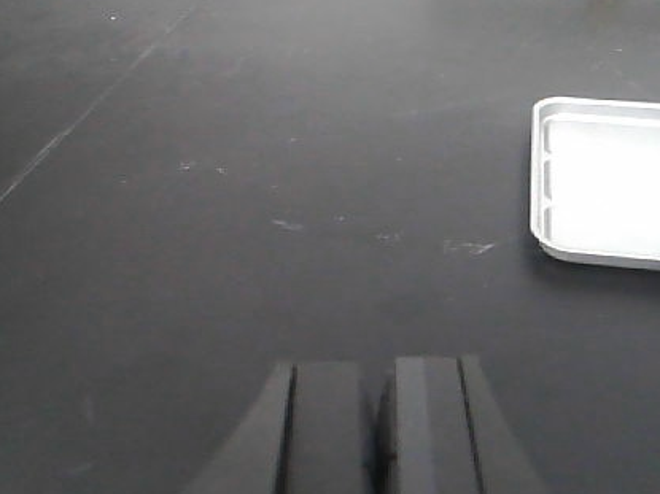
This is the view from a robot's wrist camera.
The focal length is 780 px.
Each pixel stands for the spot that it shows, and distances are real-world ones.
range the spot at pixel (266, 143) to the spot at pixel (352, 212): 0.083 meters.
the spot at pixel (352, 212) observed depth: 0.382 meters.
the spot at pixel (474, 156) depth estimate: 0.417 meters.
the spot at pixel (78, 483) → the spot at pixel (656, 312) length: 0.227 meters.
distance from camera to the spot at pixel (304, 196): 0.395 meters.
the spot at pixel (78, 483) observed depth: 0.269 meters.
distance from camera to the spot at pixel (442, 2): 0.597 meters.
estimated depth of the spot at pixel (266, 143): 0.438 meters.
